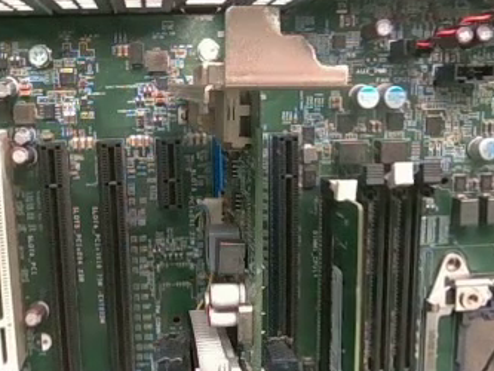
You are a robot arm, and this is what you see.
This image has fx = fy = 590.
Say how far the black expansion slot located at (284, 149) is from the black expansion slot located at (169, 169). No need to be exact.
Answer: 4 centimeters.
